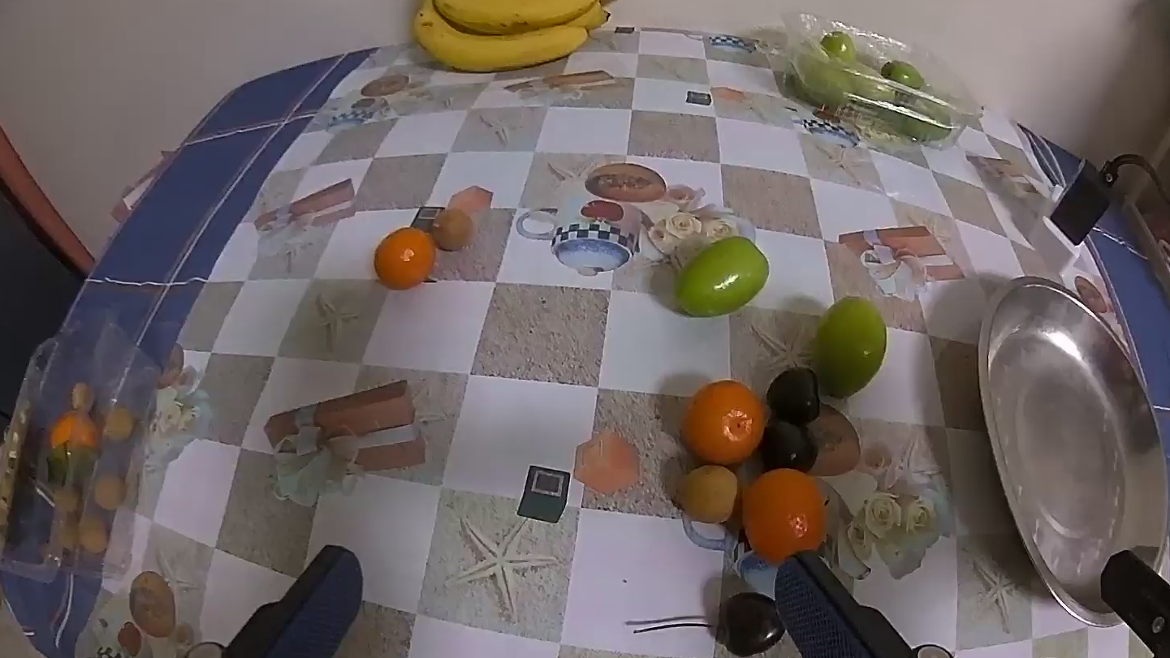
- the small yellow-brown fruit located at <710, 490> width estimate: 2.4 cm
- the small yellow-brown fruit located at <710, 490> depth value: 20.3 cm
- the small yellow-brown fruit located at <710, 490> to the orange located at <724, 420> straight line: 3.1 cm
